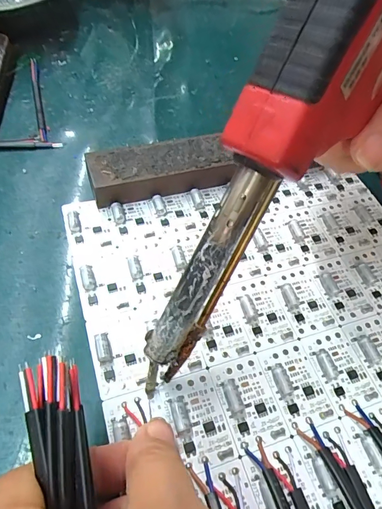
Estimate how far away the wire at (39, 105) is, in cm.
28.3
